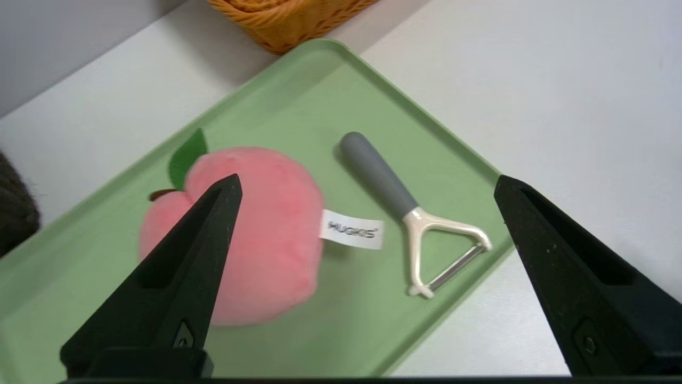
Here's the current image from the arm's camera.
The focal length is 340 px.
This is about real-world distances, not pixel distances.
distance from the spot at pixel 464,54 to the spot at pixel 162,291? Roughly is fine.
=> Approx. 14 inches.
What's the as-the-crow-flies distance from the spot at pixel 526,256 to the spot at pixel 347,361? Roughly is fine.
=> Approx. 7 inches.
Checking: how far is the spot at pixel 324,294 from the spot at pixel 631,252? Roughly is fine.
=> Approx. 9 inches.
